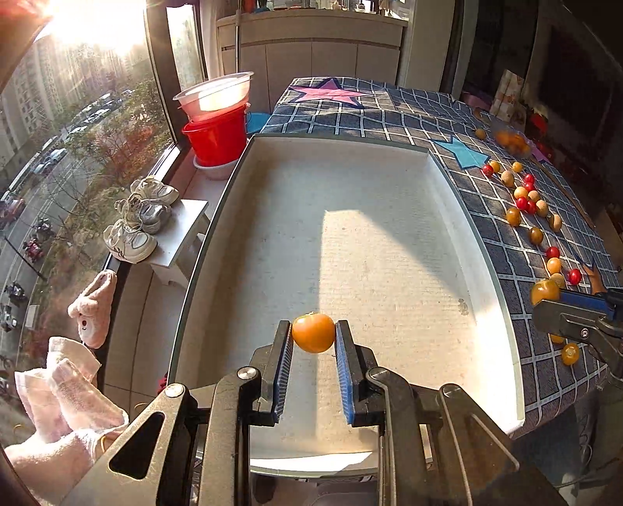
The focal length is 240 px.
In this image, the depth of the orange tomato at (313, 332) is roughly 11.2 cm.
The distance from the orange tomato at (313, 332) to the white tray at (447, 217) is 18.3 cm.
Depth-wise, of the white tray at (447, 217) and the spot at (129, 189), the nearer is the white tray at (447, 217).
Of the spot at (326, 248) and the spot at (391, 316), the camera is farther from the spot at (326, 248).
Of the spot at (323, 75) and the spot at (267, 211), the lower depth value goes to the spot at (267, 211).
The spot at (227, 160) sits 105.3 cm from the camera.
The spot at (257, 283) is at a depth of 16.9 cm.
